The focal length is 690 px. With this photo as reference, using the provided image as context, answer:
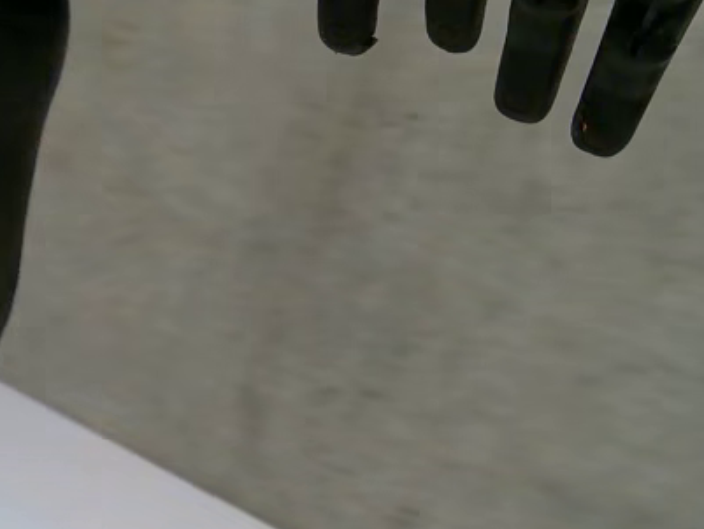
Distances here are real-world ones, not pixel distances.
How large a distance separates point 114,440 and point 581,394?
47.8 centimetres

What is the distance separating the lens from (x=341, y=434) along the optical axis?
669 millimetres

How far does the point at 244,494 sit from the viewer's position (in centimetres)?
69.3

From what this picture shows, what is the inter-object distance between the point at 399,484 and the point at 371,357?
0.406 feet

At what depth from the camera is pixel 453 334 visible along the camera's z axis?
0.64m

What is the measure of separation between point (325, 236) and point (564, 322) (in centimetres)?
23.3

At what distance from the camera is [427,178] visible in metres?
0.65

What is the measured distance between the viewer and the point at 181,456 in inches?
27.94

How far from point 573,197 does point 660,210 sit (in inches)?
2.84

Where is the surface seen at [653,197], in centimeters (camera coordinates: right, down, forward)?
(25.7, -5.6, 60.3)

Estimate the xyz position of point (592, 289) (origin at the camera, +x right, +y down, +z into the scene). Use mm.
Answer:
(210, 22, 614)

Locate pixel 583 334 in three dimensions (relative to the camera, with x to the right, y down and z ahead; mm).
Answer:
(204, 62, 616)

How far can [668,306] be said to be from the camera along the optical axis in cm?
60.0

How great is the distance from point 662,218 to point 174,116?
473 millimetres

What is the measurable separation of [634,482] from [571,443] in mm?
61

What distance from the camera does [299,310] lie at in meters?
0.68

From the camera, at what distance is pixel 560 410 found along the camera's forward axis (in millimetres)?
621

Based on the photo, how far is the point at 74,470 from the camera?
2.142ft
